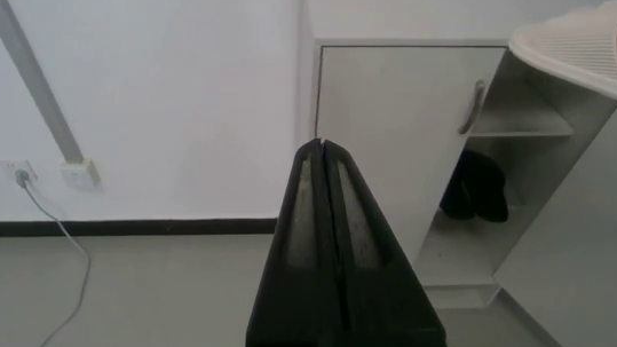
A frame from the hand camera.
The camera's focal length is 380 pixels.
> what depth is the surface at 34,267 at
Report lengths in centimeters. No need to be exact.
From the viewpoint of this photo, the surface at 34,267 is 91 cm away.
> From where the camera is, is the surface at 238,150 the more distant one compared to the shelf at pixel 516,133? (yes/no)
yes
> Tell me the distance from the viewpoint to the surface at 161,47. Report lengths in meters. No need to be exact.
Along the camera's viewing axis, the surface at 161,47 is 0.64 m out.
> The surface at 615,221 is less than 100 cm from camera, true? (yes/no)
yes
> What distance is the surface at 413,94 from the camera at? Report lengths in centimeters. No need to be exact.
In this image, the depth of the surface at 413,94 is roughly 46 cm.
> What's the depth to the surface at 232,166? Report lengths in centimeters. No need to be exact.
Relative to the camera, the surface at 232,166 sits at a depth of 85 cm.
